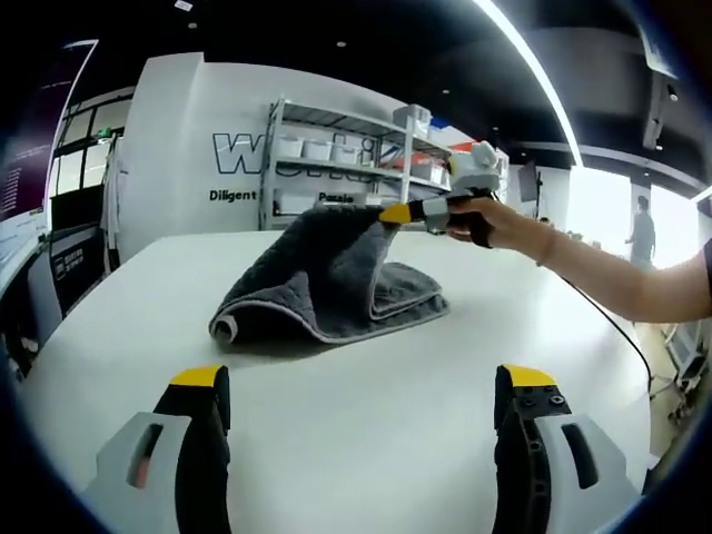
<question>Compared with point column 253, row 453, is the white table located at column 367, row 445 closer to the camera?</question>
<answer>No.</answer>
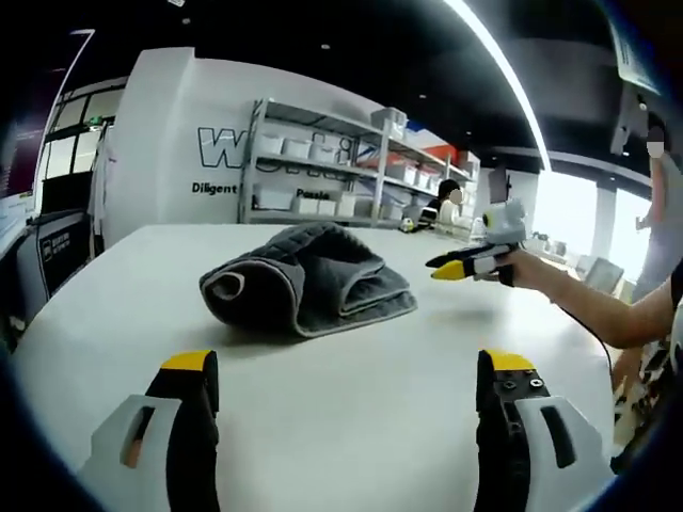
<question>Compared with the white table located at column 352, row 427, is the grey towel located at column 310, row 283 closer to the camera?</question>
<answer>No.</answer>
